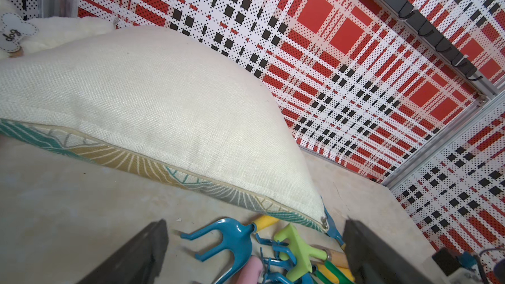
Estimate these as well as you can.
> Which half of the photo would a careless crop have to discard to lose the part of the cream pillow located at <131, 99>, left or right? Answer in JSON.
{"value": "left"}
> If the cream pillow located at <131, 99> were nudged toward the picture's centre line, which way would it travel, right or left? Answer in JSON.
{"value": "right"}
